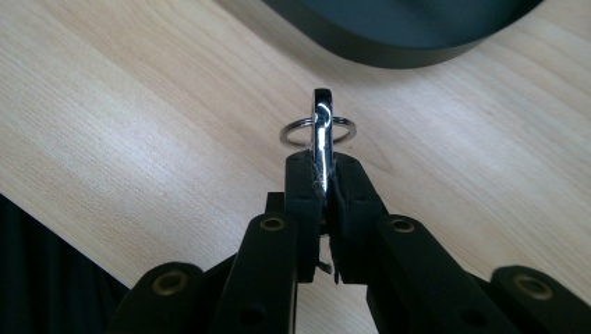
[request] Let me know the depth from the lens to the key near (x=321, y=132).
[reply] Its depth is about 3.5 inches.
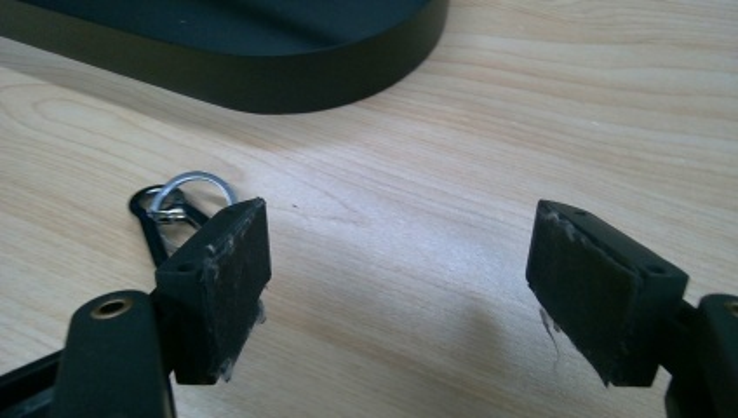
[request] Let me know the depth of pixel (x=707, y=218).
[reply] Its depth is about 5.2 inches.
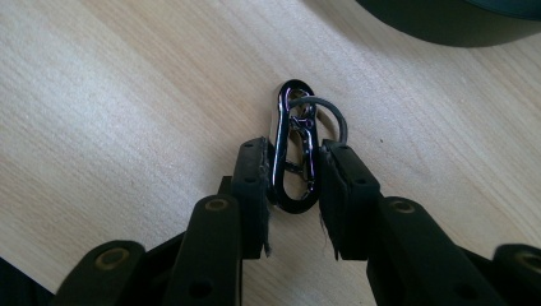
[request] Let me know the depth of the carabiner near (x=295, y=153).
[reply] Its depth is about 3.8 inches.
